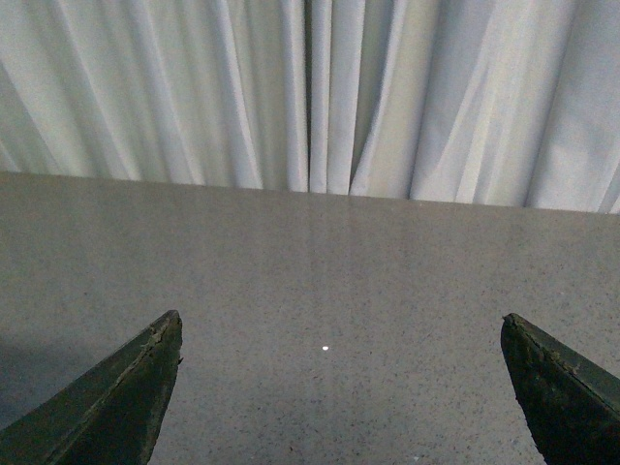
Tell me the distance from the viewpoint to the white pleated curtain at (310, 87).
59.0 centimetres.
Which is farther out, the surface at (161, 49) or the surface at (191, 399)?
The surface at (161, 49).
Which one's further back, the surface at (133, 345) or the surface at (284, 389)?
The surface at (284, 389).
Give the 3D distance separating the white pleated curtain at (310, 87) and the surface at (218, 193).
25.8 centimetres.
